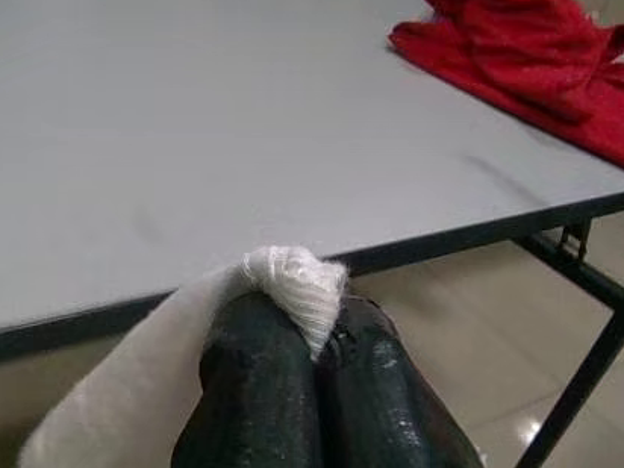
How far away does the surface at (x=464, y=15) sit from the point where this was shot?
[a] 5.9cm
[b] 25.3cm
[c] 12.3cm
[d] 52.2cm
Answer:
d
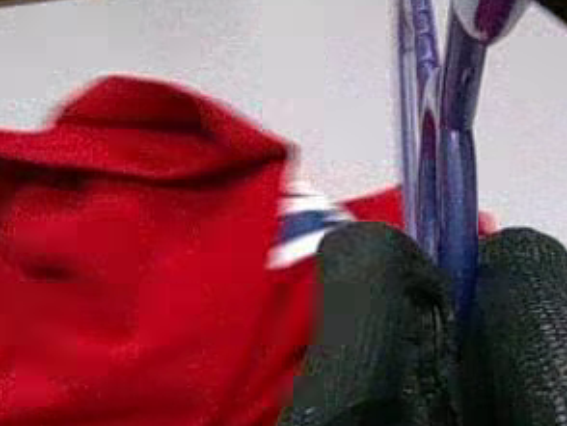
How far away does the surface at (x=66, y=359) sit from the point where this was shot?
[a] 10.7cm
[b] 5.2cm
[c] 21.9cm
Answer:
c
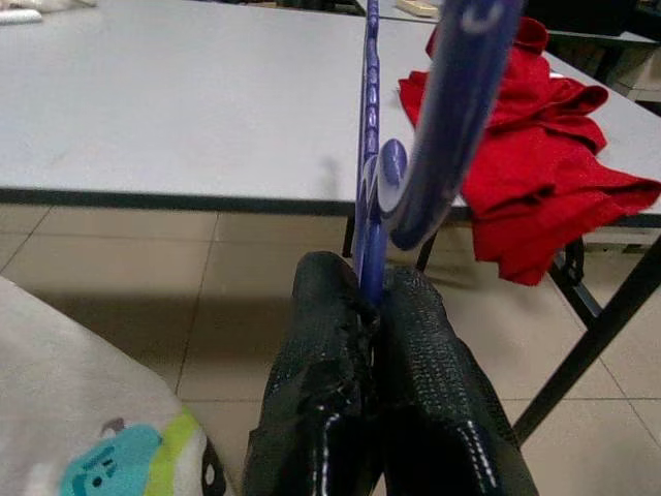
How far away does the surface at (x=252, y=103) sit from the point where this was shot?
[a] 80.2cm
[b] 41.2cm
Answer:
b
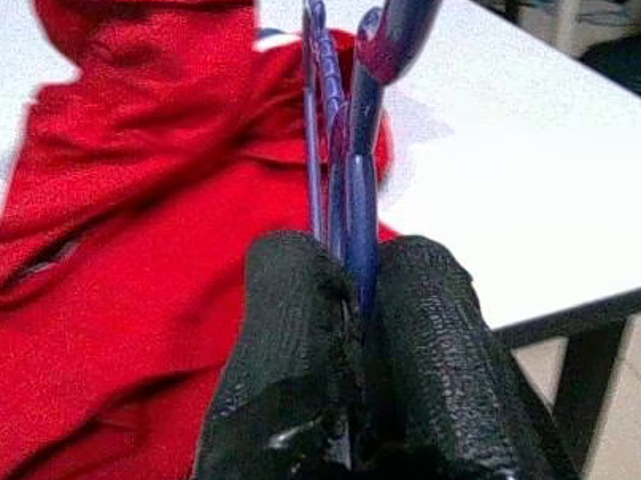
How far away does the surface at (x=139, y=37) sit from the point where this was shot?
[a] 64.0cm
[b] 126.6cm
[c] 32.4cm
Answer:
c
